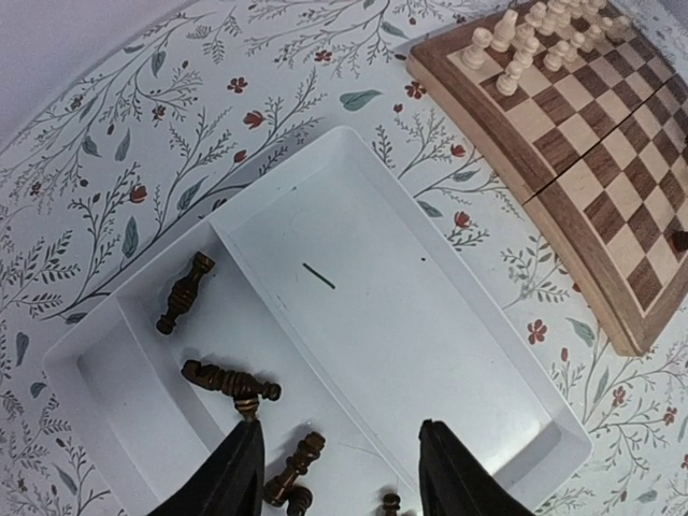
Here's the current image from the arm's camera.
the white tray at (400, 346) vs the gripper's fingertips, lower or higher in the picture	Higher
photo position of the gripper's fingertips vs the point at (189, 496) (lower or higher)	Higher
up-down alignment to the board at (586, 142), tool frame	Up: 2.6 inches
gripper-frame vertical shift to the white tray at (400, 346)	Down: 2.4 inches
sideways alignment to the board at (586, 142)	Right: 7.2 inches
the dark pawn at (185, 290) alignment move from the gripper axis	Left: 3.9 inches / down: 1.1 inches
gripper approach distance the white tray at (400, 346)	4.4 inches
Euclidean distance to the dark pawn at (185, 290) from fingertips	6.3 inches
